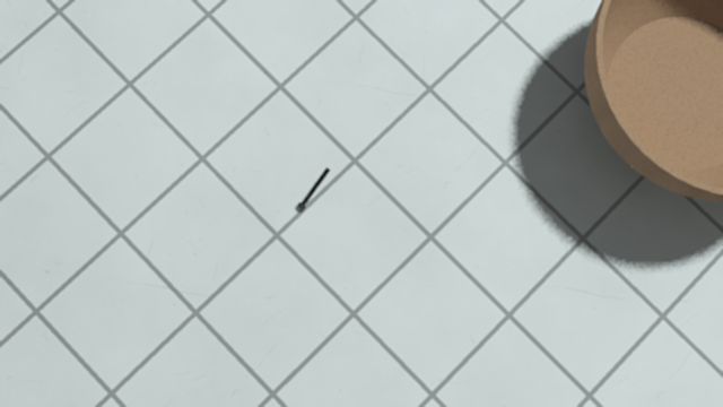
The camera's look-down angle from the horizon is 80°.
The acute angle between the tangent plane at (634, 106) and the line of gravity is 90°.
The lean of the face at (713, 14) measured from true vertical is 44°.
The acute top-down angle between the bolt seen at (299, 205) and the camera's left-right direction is 55°.
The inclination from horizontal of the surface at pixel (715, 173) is 47°.
